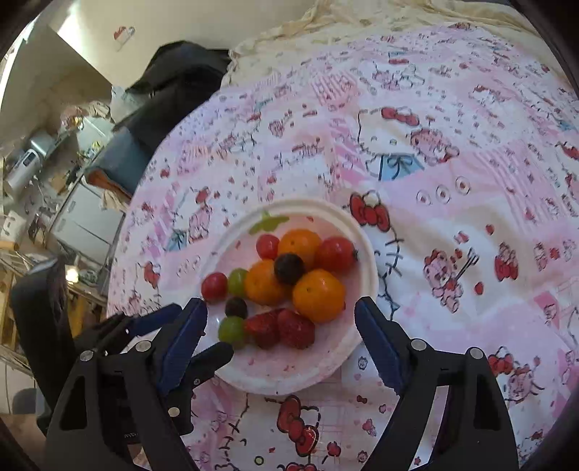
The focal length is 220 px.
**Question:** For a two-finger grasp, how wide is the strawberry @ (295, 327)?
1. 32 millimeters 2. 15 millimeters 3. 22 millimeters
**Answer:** 1. 32 millimeters

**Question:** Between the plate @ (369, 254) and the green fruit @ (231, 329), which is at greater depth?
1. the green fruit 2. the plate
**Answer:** 1. the green fruit

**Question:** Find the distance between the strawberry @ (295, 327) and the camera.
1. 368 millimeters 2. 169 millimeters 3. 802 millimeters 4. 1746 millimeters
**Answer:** 2. 169 millimeters

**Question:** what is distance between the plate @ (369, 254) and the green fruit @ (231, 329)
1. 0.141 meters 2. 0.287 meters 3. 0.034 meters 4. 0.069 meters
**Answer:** 1. 0.141 meters

